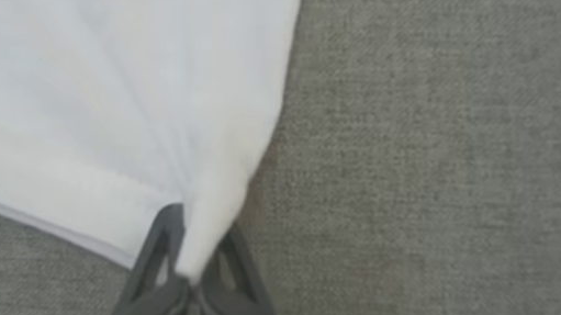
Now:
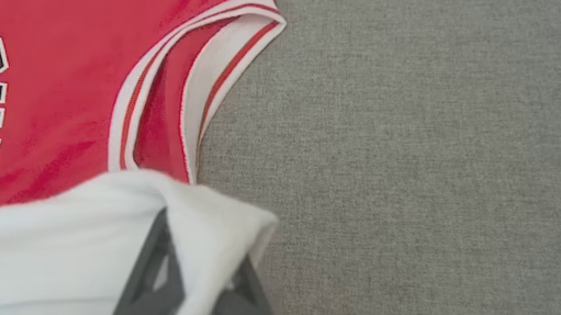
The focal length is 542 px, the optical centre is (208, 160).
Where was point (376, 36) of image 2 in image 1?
out of view
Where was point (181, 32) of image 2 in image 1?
out of view
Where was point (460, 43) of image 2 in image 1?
out of view
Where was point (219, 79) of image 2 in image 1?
out of view
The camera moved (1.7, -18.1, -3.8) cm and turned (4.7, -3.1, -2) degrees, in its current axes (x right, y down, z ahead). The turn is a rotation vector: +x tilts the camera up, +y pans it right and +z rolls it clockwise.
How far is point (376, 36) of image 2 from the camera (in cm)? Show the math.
Same point in image 1: out of view, so can't triangulate
Depth ≈ 24.4 cm
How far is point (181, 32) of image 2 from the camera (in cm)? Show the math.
Same point in image 1: out of view, so can't triangulate
Depth ≈ 24.3 cm
